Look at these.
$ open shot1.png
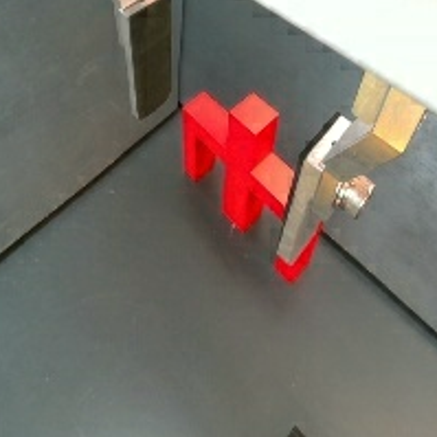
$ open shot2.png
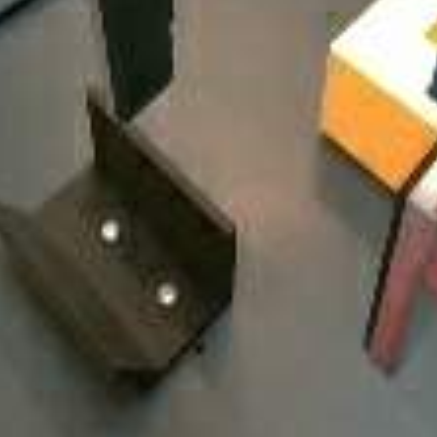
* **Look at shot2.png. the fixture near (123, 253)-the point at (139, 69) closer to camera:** point at (139, 69)
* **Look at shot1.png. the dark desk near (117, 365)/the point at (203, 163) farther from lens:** point at (203, 163)
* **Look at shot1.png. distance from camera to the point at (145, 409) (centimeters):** 27.1
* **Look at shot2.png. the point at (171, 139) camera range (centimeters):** 42.6
